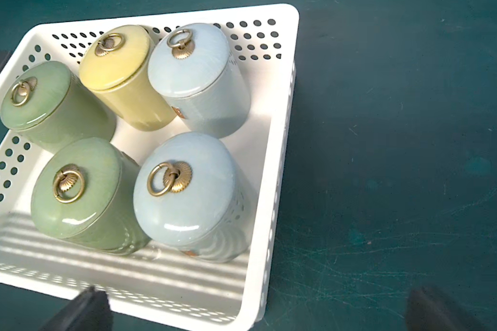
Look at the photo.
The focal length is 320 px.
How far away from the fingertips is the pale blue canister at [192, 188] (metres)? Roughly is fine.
I estimate 0.14 metres.

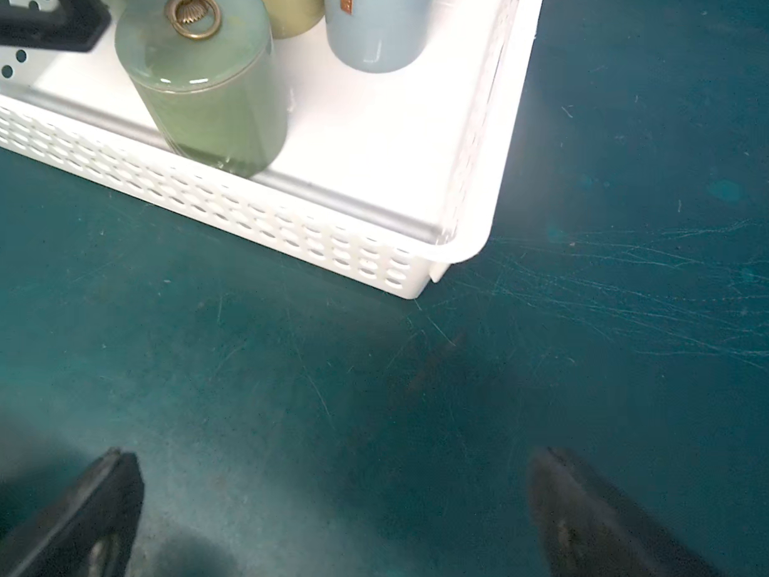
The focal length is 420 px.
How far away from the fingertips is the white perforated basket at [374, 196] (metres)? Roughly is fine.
I estimate 0.20 metres.

